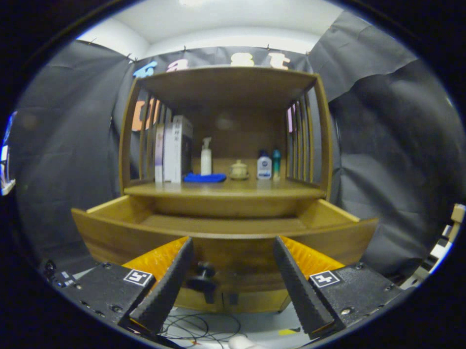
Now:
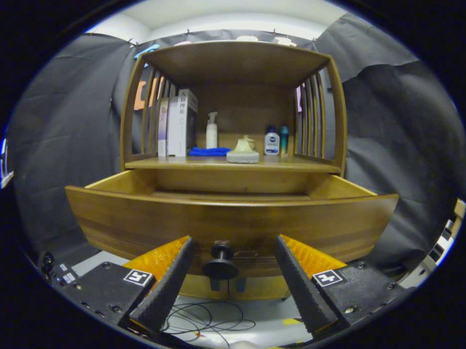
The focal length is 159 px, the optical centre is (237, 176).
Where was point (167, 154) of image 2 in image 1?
[163, 179]
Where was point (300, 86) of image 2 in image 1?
[291, 107]
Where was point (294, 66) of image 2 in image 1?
[283, 89]
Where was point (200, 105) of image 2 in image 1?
[195, 130]
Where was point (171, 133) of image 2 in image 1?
[167, 159]
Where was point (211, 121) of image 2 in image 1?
[206, 147]
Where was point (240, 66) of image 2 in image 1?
[231, 91]
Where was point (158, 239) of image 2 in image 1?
hidden
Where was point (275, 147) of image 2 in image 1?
[268, 171]
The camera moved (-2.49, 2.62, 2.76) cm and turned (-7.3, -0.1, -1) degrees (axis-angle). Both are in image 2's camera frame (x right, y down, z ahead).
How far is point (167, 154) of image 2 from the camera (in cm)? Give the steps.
Match in image 1: (163, 179)
Lens distortion: too large to triangulate
Estimated depth ≈ 50.2 cm
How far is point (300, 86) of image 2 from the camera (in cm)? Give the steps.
Match in image 1: (291, 107)
Lens distortion: too large to triangulate
Estimated depth ≈ 50.1 cm
